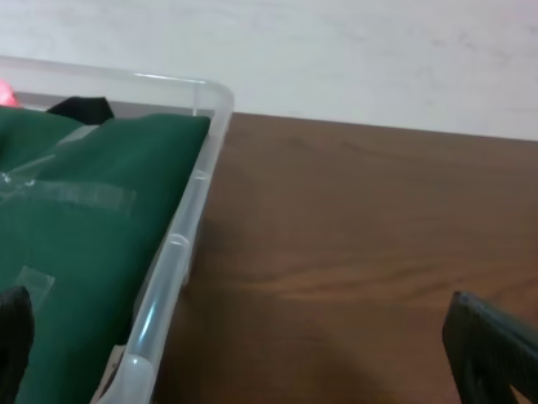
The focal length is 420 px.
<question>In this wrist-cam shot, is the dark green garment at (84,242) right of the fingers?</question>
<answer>No.</answer>
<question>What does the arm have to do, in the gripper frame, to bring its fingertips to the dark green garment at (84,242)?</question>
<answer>6.1 cm left, 2.4 cm down and 6.7 cm forward.</answer>
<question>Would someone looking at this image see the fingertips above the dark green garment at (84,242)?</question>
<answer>No.</answer>
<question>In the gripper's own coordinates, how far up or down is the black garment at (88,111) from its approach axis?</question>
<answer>2.3 cm down.</answer>
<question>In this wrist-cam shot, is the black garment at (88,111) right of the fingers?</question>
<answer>No.</answer>
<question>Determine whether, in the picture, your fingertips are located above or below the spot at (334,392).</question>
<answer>Above.</answer>
